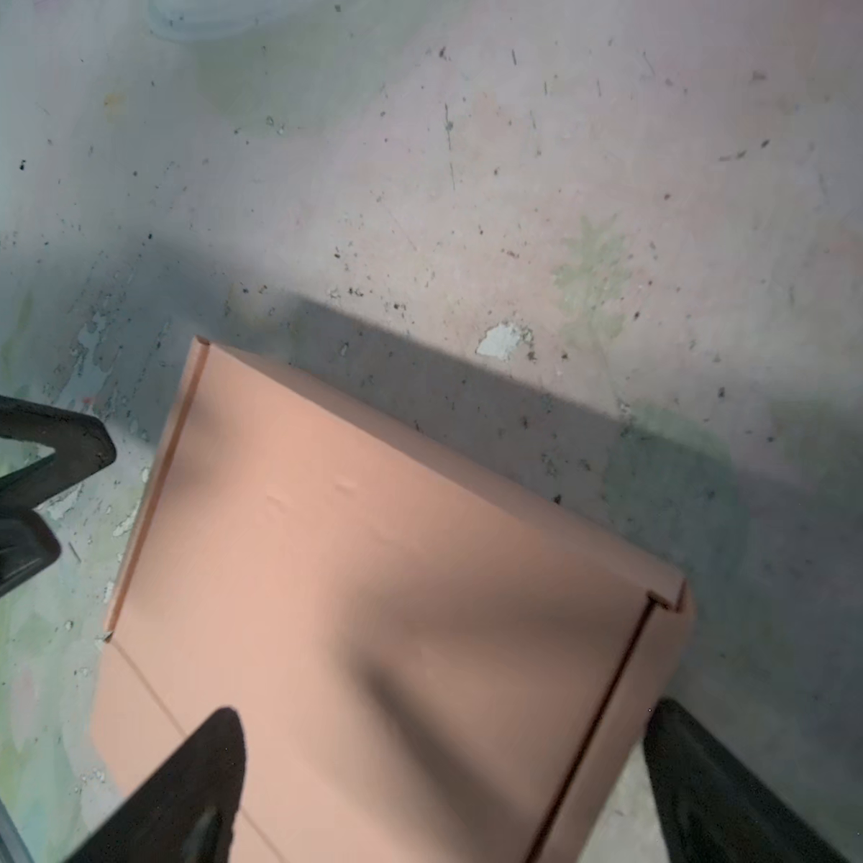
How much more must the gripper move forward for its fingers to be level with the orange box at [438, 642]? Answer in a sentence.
To be level with the orange box at [438, 642], the gripper must still advance 13 millimeters.
